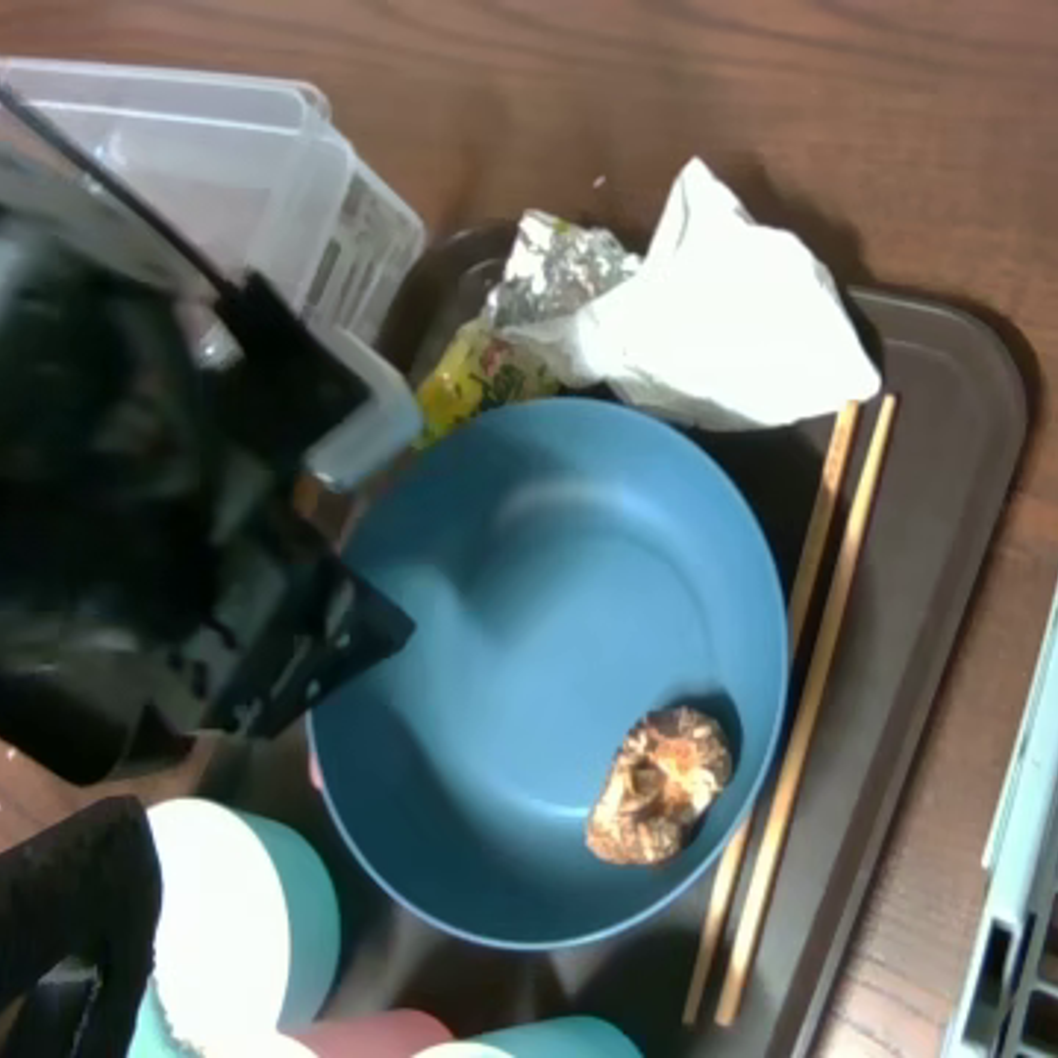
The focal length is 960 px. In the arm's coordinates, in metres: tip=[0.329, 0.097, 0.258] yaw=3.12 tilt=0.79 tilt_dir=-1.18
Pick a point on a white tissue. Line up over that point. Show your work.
White tissue: at (718, 339)
Where the gripper would land: (948, 823)
Offset right in the image ≈ -0.072 m
Offset up in the image ≈ 0.183 m
Image right, in the arm's axes = (cos(yaw), sin(yaw)) = (cos(3.12), sin(3.12)) = (-1.000, 0.022)
Image up, in the arm's axes = (-sin(yaw), cos(yaw)) = (-0.022, -1.000)
Move = offset right * image right + offset up * image up = -0.072 * (-1.000, 0.022) + 0.183 * (-0.022, -1.000) = (0.068, -0.185) m
Goal = tip + move = (0.329, 0.097) + (0.068, -0.185) = (0.397, -0.088) m
Length of the move = sqrt(0.068^2 + (-0.185)^2) = 0.197 m
Lined up before moving (within 0.02 m)? 0.197 >= 0.02, so no
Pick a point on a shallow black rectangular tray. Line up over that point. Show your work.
Shallow black rectangular tray: at (483, 988)
Where the gripper would land: (948, 823)
Offset right in the image ≈ -0.186 m
Offset up in the image ≈ -0.067 m
Image right, in the arm's axes = (cos(yaw), sin(yaw)) = (cos(3.12), sin(3.12)) = (-1.000, 0.022)
Image up, in the arm's axes = (-sin(yaw), cos(yaw)) = (-0.022, -1.000)
Move = offset right * image right + offset up * image up = -0.186 * (-1.000, 0.022) + (-0.067) * (-0.022, -1.000) = (0.187, 0.063) m
Goal = tip + move = (0.329, 0.097) + (0.187, 0.063) = (0.516, 0.160) m
Length of the move = sqrt(0.187^2 + 0.063^2) = 0.197 m
Lined up before moving (within 0.02 m)? 0.197 >= 0.02, so no
